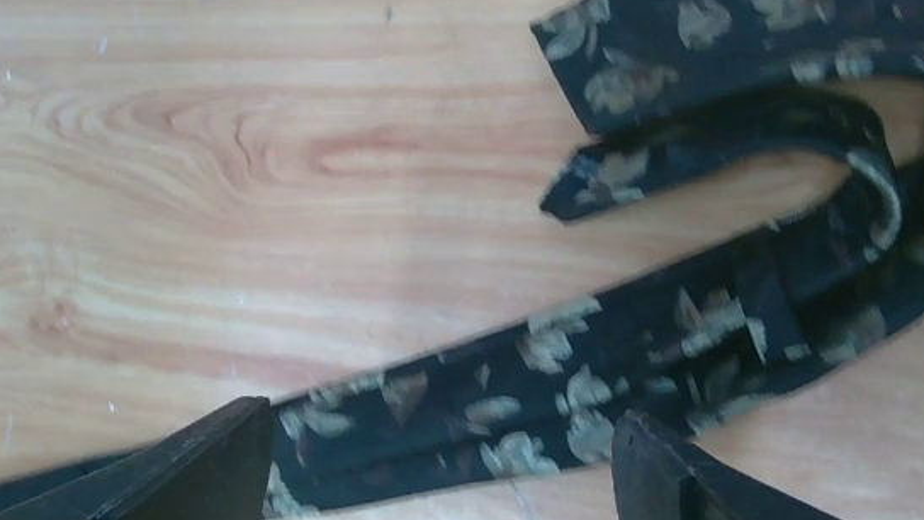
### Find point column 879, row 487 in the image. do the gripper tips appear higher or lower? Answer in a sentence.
In the image, the gripper tips appear higher than point column 879, row 487.

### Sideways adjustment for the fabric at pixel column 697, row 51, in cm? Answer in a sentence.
The left/right gap between the gripper fingers and the fabric at pixel column 697, row 51 measures 8.2 cm right.

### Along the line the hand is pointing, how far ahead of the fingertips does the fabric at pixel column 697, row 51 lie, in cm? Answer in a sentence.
The fabric at pixel column 697, row 51 lies ahead of the gripper tips, along the gripper axis, by 14.5 cm.

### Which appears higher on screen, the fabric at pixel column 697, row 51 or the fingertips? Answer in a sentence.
In the picture, the fabric at pixel column 697, row 51 appears higher than the fingertips.

